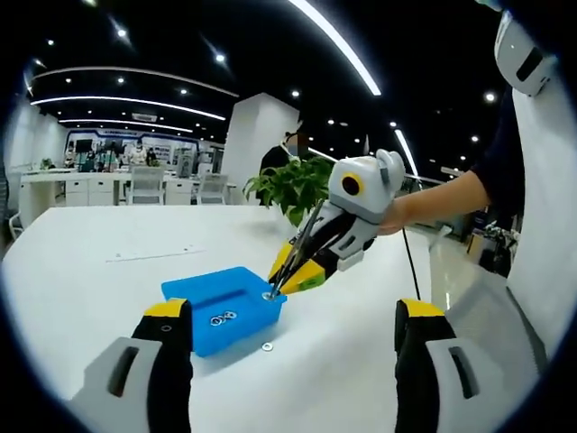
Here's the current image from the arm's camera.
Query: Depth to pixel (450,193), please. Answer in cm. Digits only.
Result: 21.3
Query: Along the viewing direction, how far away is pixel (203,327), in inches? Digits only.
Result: 8.9
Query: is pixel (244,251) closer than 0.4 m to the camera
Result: no
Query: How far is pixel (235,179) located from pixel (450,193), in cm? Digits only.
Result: 363.1
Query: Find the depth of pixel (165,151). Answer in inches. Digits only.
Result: 178.2
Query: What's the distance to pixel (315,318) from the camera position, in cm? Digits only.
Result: 30.9
